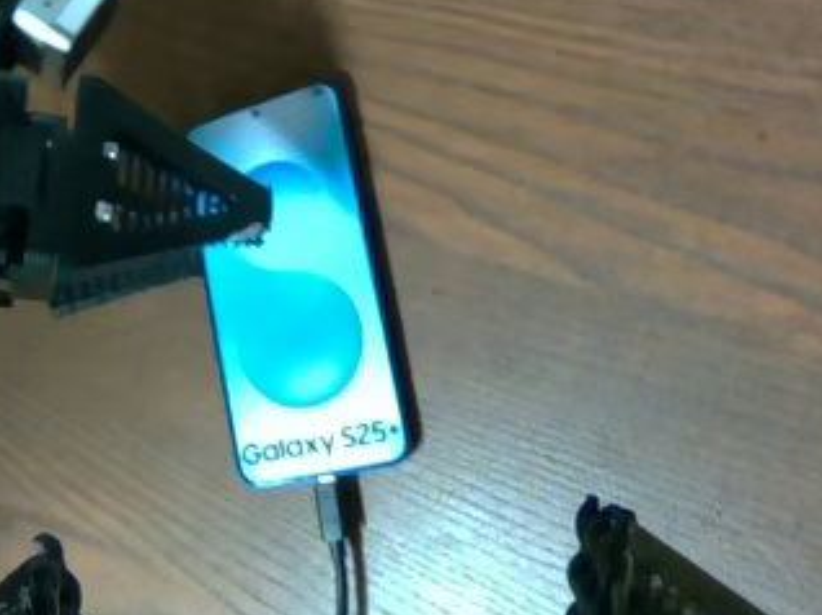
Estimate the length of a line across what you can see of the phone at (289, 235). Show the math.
Actual size ≈ 15.4 cm
Edge pixels: (265, 102), (332, 473)
Apparent size = √((332 − 265)² + (473 − 102)²) = 377 px
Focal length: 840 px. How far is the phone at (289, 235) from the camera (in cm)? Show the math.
Depth = focal length × actual size ÷ apparent size = 840 × 15.4 ÷ 377 = 34.3 cm
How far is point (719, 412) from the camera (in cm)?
27.2
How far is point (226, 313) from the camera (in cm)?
35.4
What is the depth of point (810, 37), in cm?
26.4
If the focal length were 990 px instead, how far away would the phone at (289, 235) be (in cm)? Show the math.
Depth = focal length × actual size ÷ apparent size = 990 × 15.4 ÷ 377 = 40.4 cm
